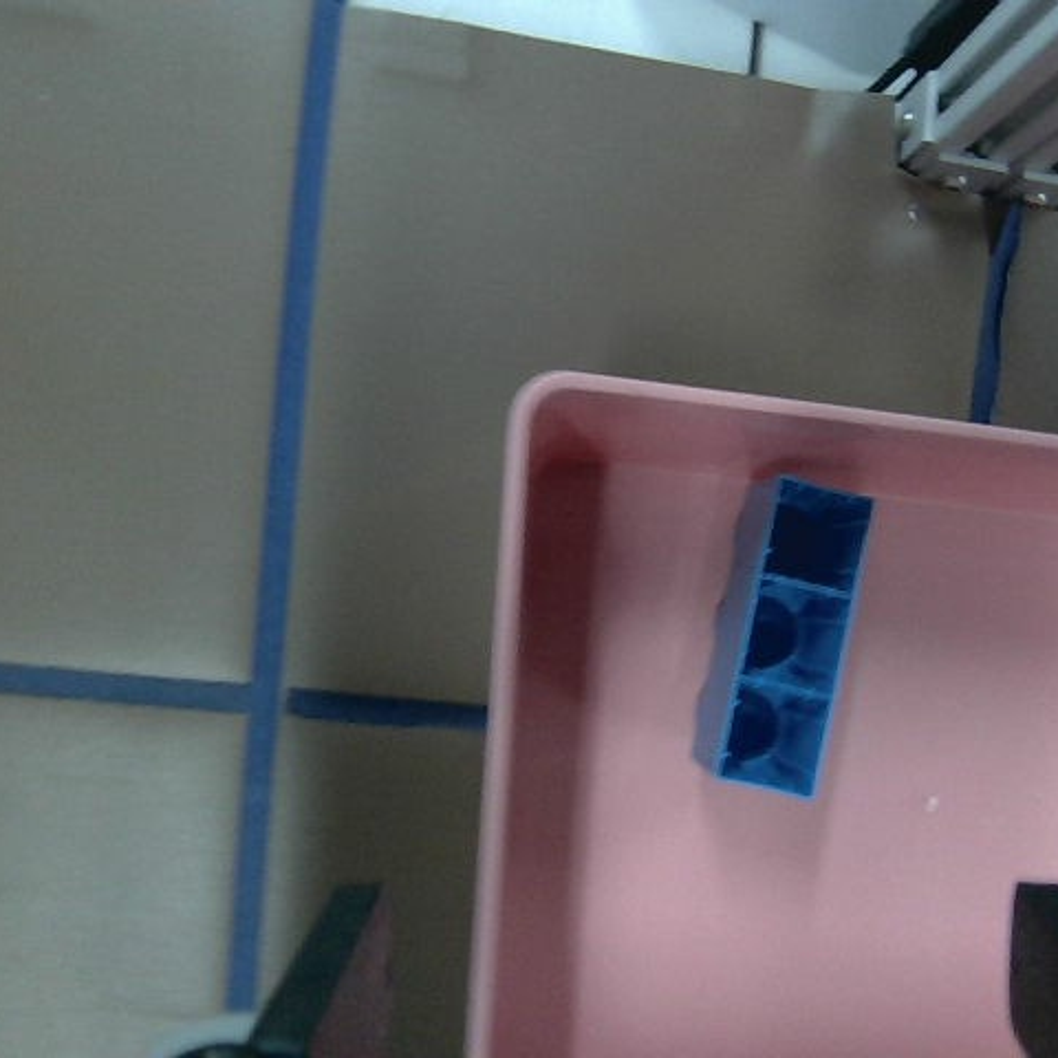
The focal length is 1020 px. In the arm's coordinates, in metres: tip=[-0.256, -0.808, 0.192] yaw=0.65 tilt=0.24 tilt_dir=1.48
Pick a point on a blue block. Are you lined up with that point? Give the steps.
Blue block: at (801, 541)
Going straight down, the gripper lands at: (576, 734)
Offset right in the image ≈ 0.070 m
Offset up in the image ≈ 0.065 m
Image right, in the arm's axes = (cos(yaw), sin(yaw)) = (cos(0.65), sin(0.65)) = (0.796, 0.605)
Image up, in the arm's axes = (-sin(yaw), cos(yaw)) = (-0.605, 0.796)
Move = offset right · image right + offset up · image up = 0.070 · (0.796, 0.605) + 0.065 · (-0.605, 0.796) = (0.016, 0.094) m
Target = tip + move = (-0.256, -0.808) + (0.016, 0.094) = (-0.240, -0.714) m
Length of the move = √(0.016² + 0.094²) = 0.095 m
Lined up (within 0.02 m)? 0.095 ≥ 0.02, so no
